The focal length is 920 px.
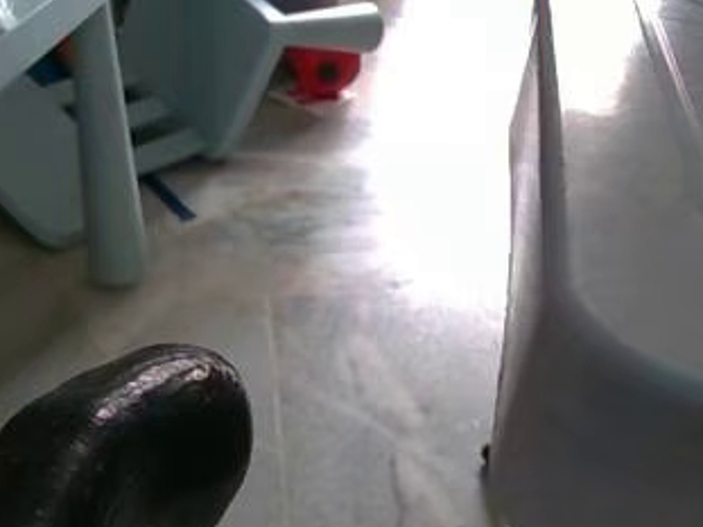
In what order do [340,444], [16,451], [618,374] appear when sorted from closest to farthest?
[16,451]
[618,374]
[340,444]

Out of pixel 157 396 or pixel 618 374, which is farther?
pixel 618 374

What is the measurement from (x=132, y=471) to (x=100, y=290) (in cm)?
120.8

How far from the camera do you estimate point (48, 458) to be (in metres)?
0.072

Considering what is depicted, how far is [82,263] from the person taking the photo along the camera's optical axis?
4.213 ft

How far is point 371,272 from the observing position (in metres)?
1.319

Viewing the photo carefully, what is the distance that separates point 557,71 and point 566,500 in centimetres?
11.5

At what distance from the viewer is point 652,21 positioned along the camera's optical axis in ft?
0.835

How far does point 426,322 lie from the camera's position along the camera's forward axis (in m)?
1.244

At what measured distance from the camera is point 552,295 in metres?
0.140

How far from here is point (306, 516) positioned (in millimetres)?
981

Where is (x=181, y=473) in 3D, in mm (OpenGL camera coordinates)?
(-16, -19, -86)

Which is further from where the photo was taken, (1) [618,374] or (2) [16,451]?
(1) [618,374]

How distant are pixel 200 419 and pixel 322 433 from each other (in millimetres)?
1002

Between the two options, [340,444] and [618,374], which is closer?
[618,374]

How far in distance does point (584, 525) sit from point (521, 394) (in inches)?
0.92

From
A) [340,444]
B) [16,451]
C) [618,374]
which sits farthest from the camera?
[340,444]

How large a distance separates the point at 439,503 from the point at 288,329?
0.326 m

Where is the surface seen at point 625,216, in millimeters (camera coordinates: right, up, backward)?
(48, 8, -159)

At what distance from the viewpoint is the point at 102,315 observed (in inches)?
47.46

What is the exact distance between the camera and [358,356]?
1181mm

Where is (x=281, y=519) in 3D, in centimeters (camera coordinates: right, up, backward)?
(-7.4, -27.3, -97.6)

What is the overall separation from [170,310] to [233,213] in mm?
230
